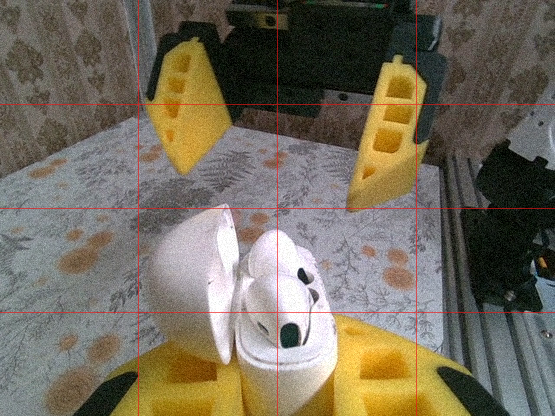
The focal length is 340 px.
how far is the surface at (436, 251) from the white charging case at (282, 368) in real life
0.462 m
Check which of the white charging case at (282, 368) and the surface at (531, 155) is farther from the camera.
the surface at (531, 155)
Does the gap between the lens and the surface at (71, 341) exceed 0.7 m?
no
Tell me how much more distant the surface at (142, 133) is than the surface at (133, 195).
0.199 m
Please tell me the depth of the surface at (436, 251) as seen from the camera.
0.465 m
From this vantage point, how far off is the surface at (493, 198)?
0.406 m
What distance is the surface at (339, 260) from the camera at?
0.441 m
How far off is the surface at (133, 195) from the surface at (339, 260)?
0.341 m
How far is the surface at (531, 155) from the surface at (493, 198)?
0.065 m
